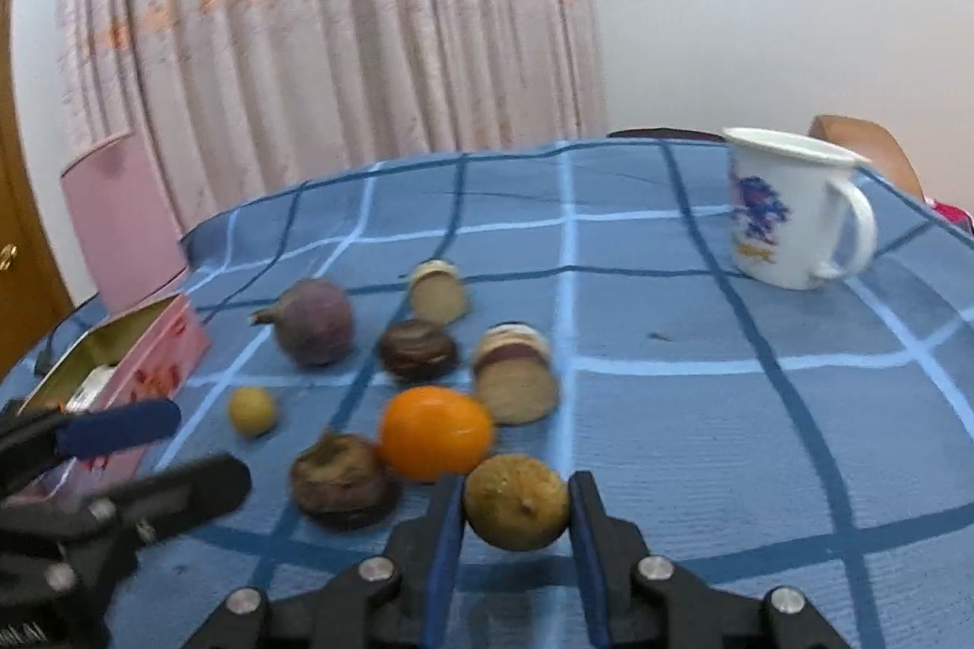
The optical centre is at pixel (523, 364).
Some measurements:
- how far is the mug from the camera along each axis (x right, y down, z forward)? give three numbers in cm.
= 16.6, -10.7, 20.8
